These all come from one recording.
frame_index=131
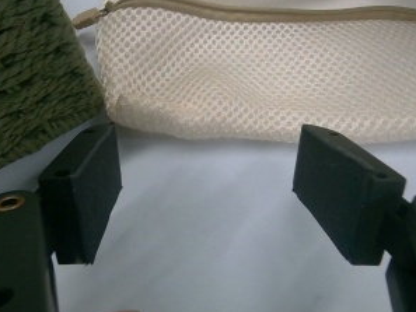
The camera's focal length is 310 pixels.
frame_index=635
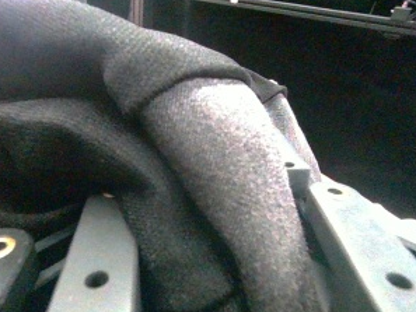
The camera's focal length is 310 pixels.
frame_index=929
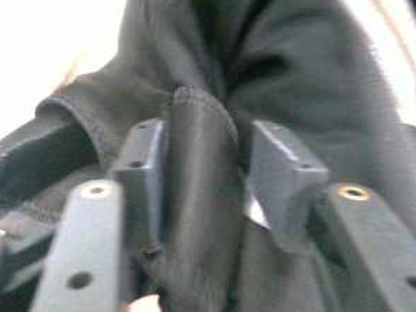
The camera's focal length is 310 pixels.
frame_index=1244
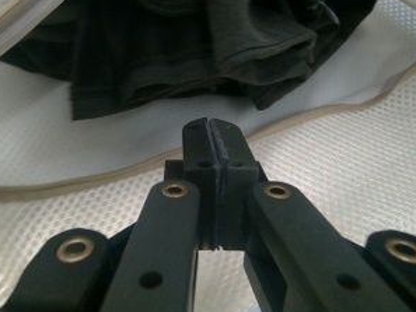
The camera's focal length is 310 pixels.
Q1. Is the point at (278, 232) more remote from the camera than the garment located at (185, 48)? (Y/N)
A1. N

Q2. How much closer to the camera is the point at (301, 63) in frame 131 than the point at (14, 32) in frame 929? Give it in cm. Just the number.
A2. 14.8

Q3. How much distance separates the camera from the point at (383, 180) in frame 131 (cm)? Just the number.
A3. 7.6

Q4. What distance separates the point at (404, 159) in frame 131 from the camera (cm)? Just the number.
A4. 14.2

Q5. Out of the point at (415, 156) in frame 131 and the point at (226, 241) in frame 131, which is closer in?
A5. point at (226, 241) in frame 131

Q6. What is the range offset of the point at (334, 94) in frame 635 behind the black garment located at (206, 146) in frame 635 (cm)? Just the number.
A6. 119.7

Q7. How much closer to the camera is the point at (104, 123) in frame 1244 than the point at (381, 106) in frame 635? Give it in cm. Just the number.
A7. 101.9

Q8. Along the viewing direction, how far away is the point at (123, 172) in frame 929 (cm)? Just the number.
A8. 8.1

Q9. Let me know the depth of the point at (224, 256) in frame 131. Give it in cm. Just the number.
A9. 11.8

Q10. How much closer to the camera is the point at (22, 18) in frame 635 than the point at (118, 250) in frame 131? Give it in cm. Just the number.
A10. 4.5

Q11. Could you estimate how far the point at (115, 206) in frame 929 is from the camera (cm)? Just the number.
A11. 6.8

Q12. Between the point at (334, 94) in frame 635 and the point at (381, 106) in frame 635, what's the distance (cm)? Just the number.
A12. 17.6

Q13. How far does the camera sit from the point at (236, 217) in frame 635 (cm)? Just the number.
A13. 6.4

